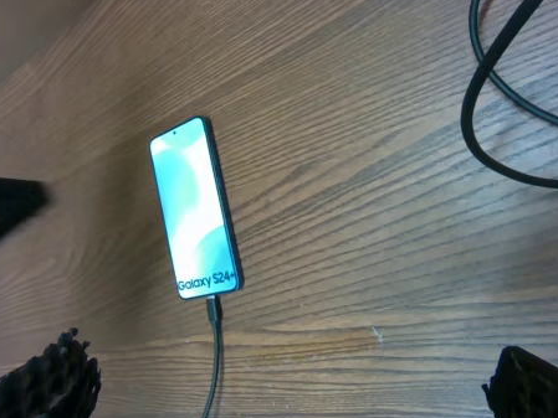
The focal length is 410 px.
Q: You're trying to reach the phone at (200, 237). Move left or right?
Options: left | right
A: left
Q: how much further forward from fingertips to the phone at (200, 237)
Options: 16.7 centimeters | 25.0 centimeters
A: 25.0 centimeters
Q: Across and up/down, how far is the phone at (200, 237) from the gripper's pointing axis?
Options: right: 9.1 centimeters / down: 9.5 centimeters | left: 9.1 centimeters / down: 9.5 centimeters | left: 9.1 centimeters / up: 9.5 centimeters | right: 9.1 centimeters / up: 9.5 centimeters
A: left: 9.1 centimeters / down: 9.5 centimeters
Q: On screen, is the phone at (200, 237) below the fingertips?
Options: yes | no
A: no
